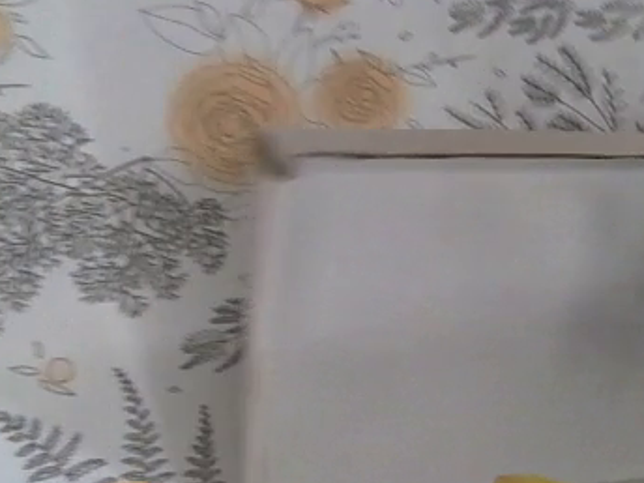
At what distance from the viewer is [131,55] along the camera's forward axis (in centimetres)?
22.3

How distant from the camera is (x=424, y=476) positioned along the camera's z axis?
226 millimetres

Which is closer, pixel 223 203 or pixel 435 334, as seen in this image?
pixel 435 334

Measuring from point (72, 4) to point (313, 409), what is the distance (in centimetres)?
14.0

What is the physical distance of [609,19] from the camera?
268 millimetres

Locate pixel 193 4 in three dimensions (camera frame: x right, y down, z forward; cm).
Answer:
(-4.0, -7.4, 22.9)

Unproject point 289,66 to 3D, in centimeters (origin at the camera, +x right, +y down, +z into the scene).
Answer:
(-1.1, -5.6, 23.5)

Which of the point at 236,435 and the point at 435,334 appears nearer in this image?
the point at 435,334

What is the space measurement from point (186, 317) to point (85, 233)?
0.128 feet

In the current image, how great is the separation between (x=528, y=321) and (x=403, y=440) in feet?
0.169

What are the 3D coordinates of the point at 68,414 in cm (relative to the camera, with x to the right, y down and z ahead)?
(-7.4, 5.1, 21.0)

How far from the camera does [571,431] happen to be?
0.762 feet

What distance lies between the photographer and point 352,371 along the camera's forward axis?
0.202 meters

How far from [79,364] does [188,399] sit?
0.034 m

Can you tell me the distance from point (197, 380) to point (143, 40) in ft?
0.347

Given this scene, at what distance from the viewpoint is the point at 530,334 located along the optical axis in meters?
0.210

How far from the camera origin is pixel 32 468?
0.678ft

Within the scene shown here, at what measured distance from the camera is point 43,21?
0.217 m

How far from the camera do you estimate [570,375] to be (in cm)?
22.1

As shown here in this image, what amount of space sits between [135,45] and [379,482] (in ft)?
0.502
